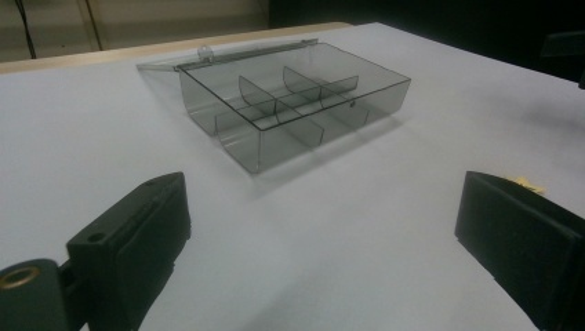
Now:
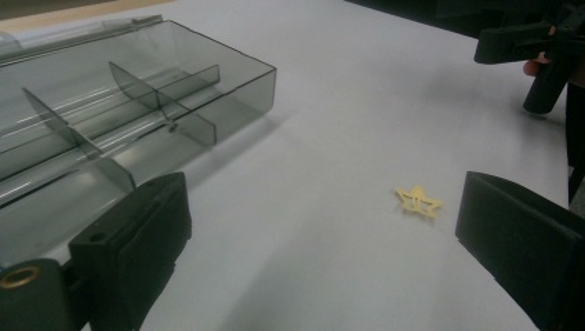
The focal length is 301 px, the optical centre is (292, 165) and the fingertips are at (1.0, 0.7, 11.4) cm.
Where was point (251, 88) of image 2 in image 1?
[384, 94]
